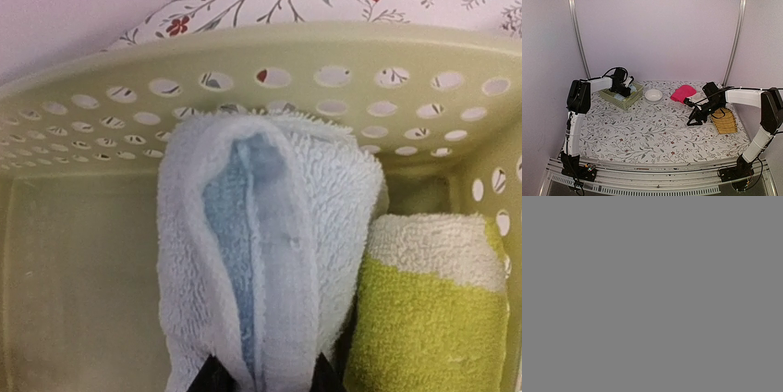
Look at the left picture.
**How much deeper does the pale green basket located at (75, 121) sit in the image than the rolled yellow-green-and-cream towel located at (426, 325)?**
2.8cm

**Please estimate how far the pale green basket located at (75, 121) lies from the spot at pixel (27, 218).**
11.4cm

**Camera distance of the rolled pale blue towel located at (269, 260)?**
7.2cm

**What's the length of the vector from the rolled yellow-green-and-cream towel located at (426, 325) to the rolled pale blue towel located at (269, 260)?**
4.6cm

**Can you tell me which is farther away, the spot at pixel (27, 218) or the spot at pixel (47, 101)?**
the spot at pixel (27, 218)

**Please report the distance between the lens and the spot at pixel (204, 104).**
8.9cm

